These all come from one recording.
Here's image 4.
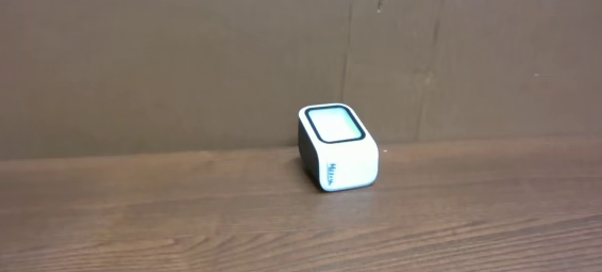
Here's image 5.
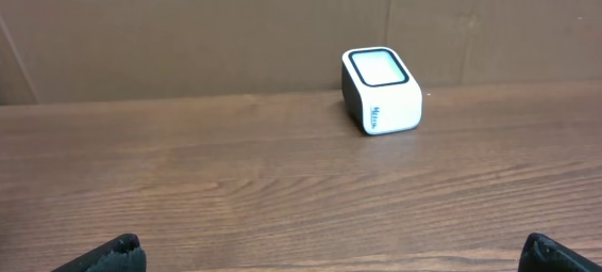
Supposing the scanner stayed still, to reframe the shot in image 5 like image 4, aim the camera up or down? up
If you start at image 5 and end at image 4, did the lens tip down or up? up
